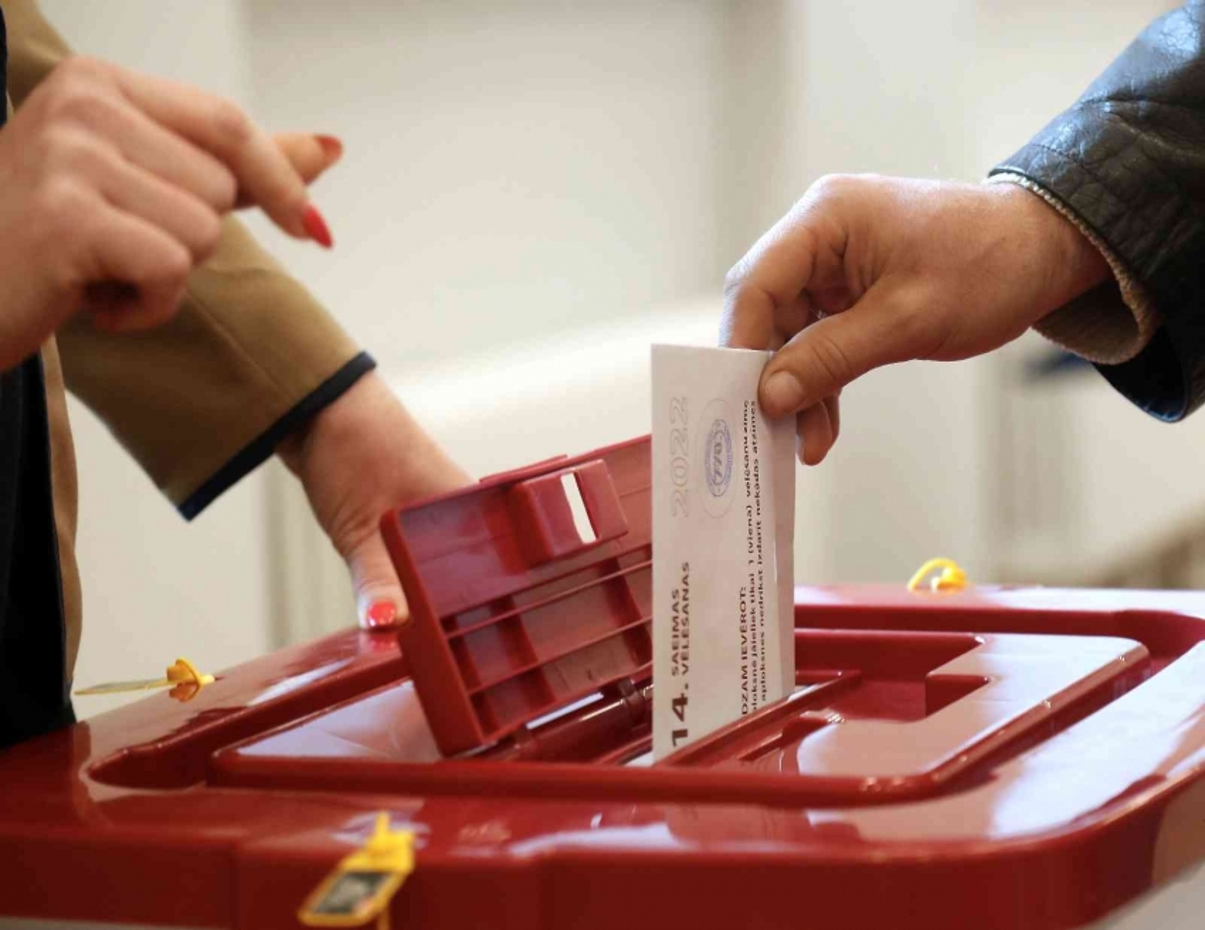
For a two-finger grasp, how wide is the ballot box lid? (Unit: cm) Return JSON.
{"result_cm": 12.2}
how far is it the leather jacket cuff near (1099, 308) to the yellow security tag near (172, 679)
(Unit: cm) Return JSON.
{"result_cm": 42.5}
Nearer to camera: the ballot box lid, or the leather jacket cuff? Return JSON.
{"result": "ballot box lid"}
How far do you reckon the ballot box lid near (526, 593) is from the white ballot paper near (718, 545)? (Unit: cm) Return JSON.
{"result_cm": 7.3}
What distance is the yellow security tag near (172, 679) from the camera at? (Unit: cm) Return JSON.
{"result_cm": 93.7}
